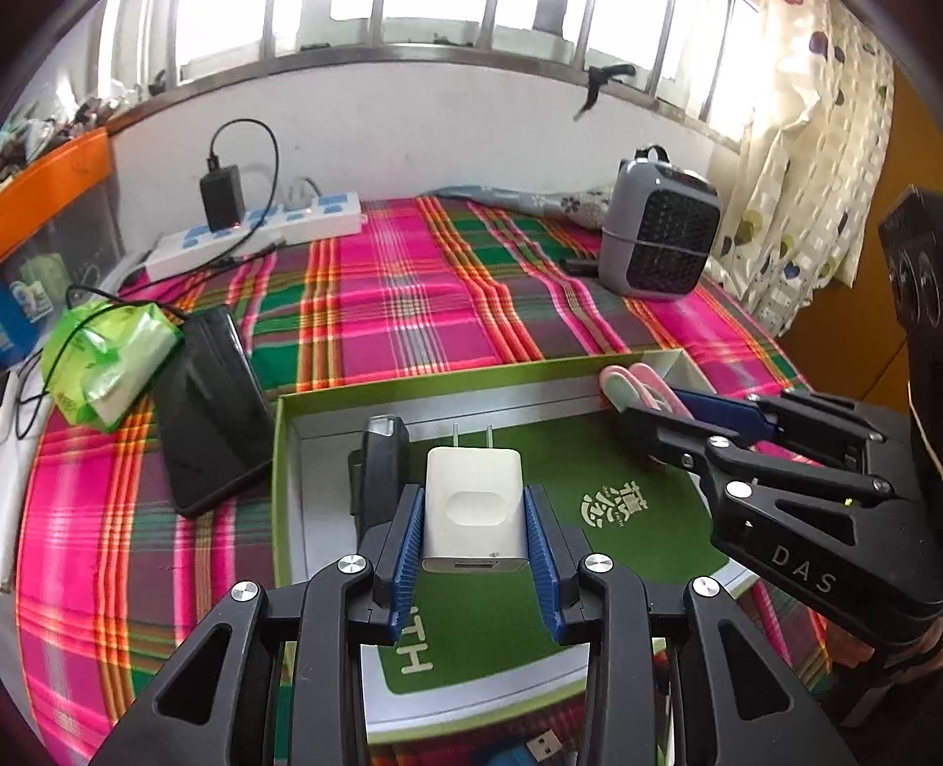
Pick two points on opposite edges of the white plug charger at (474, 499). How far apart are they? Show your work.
Physical size ≈ 2.8 cm
Endpoints: (425, 499), (523, 499)
Apparent size = 523 − 425 = 98 px
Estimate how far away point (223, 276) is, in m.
0.271
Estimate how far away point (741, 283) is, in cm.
45.6
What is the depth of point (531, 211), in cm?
39.7
